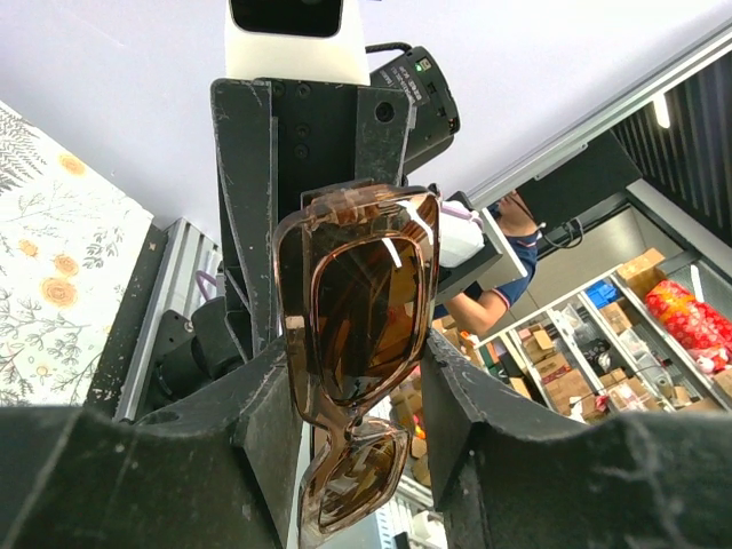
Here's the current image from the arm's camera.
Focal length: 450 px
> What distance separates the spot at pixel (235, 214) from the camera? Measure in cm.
Around 15.8 cm.
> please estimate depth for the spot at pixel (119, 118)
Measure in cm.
Around 61.8 cm.
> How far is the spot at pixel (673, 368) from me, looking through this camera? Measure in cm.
Around 309.6 cm.
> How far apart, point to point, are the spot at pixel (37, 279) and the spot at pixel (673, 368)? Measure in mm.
Around 3680 mm.
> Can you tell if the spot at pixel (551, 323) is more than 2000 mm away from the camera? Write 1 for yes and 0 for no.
1
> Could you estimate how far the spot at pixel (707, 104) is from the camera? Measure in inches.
Around 113.3 in.
